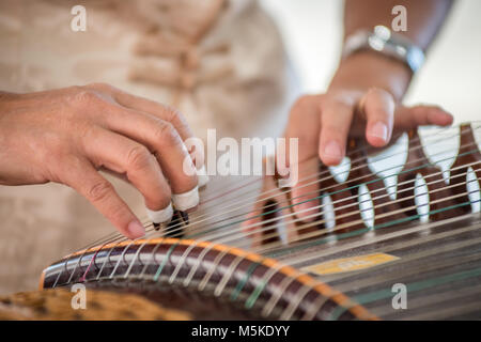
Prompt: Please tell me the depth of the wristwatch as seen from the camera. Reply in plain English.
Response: 22.3in.

